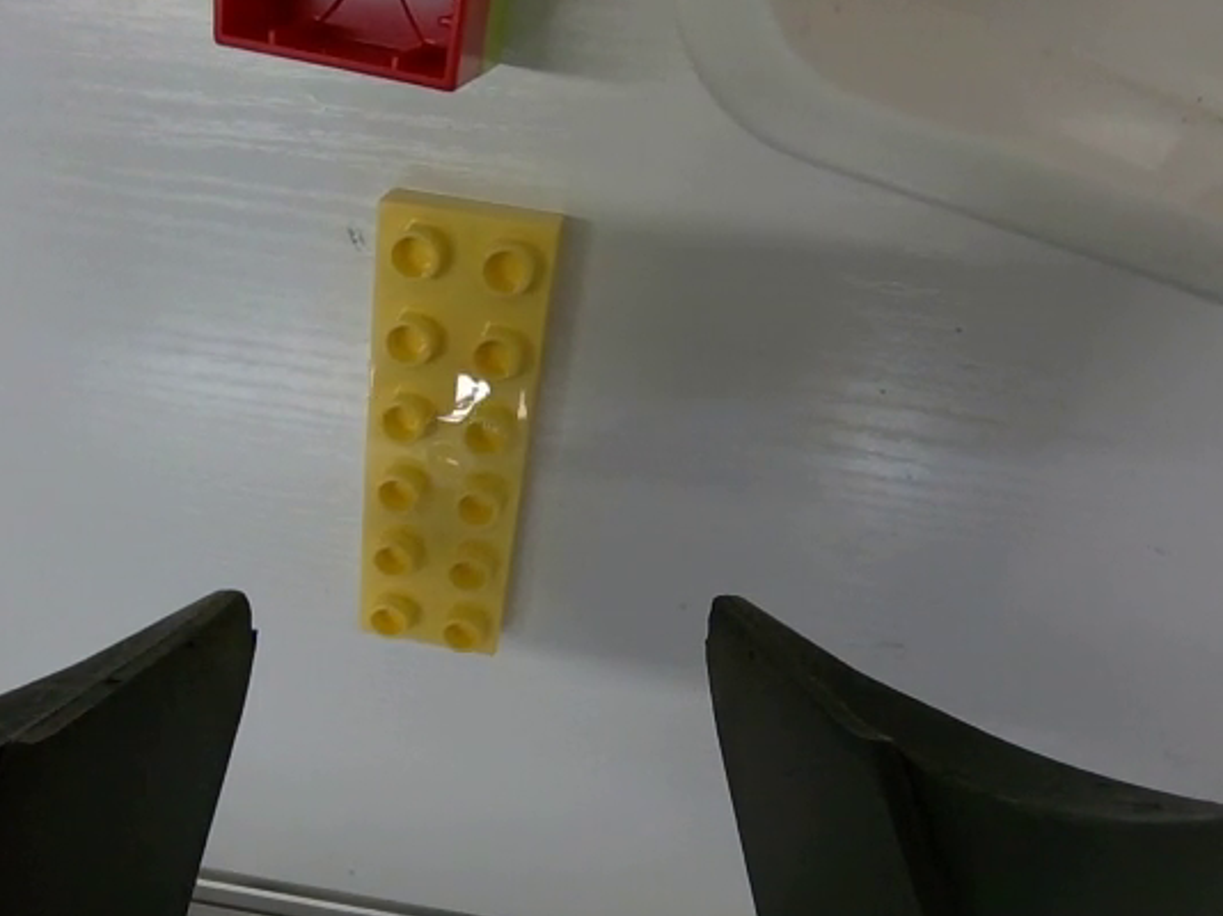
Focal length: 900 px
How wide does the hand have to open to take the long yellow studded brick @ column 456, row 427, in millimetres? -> 30 millimetres.
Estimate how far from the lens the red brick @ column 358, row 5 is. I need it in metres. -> 0.11 metres.
